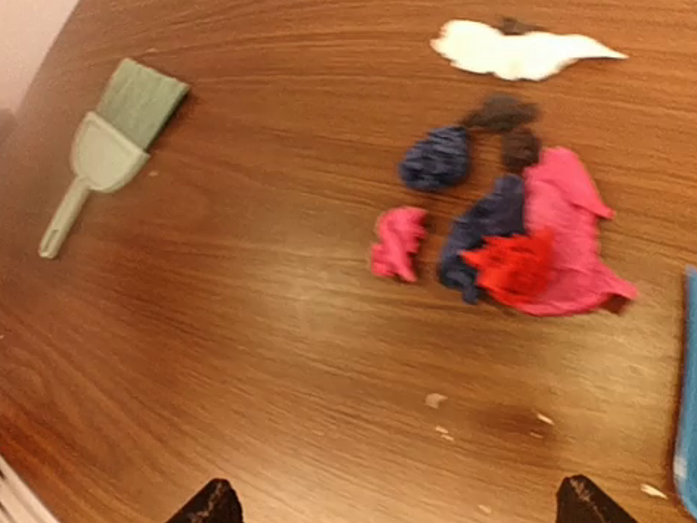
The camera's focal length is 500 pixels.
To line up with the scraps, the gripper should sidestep right.
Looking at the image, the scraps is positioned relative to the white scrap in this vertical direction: down.
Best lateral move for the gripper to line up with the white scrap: right.
